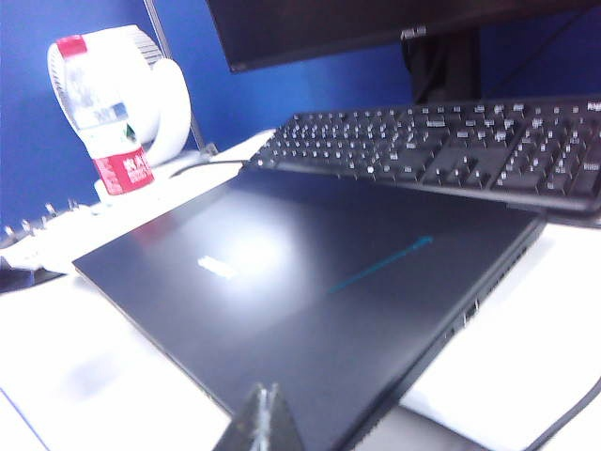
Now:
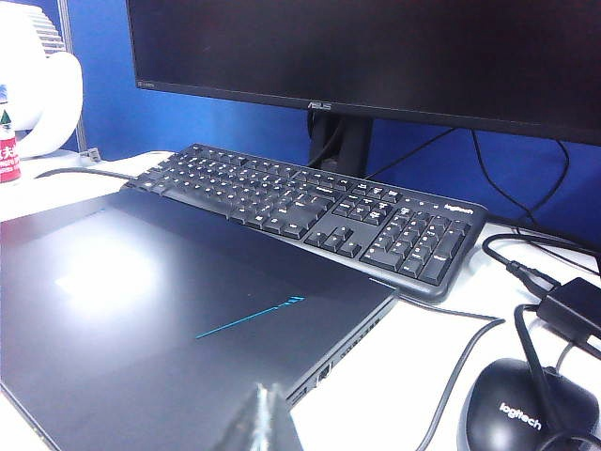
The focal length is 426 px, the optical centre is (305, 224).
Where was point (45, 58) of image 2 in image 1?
[149, 70]
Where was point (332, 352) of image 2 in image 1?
[477, 289]
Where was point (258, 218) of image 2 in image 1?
[370, 170]
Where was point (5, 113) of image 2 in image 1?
[128, 126]
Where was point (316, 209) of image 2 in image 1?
[431, 147]
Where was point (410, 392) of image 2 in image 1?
[580, 320]
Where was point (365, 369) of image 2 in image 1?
[519, 303]
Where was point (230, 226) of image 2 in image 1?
[343, 184]
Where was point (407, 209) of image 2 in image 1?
[539, 122]
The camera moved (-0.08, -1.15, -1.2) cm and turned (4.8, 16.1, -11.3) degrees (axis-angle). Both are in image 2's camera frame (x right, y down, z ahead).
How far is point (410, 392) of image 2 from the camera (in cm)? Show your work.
In image 1: (580, 320)
Lens distortion: small
With the camera's turn undone = (580, 320) rotated by (-4.8, -16.1, 11.3) degrees = (414, 381)
Disparity in y = 381 − 392 = -11 px
Pixels from centre = 381 − 224 = 157 px
Depth = (focal length × move down − pixels from centre × move ahead) ÷ disparity = (426 × (-1.15) − 157 × (-1.2)) ÷ (-11) = (-489.9 − (-188.4)) ÷ (-11) = -301.5 ÷ (-11) = 27.4 cm
